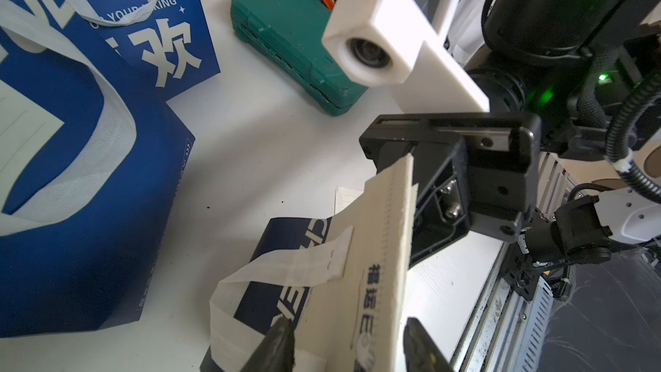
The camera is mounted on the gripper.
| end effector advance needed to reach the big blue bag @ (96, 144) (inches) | 4.7 |
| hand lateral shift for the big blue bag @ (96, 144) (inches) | left: 7.6 |
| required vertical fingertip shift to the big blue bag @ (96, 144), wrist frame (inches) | up: 1.4 |
